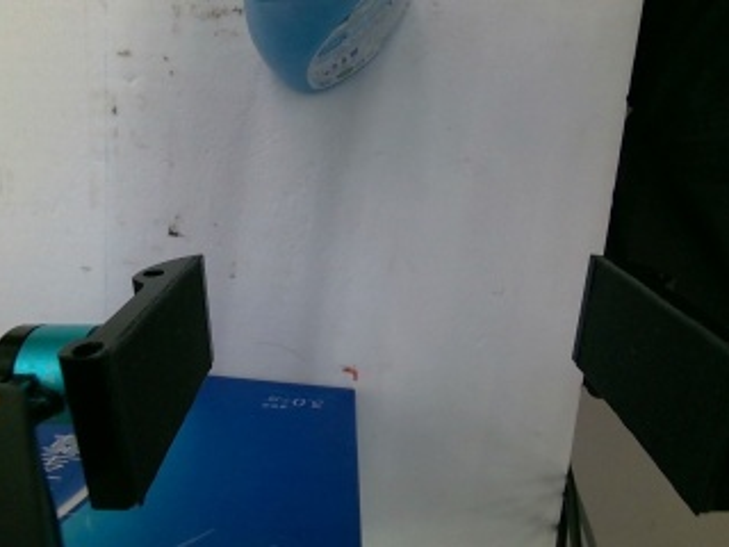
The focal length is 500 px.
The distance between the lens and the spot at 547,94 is 28.8 centimeters.
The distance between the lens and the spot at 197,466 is 21.2 centimeters.
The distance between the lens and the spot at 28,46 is 27.2 centimeters.
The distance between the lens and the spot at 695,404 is 7.4 centimeters.
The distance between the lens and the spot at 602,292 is 9.8 centimeters.
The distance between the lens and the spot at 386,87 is 28.3 centimeters.
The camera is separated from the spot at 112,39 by 27.3 centimeters.
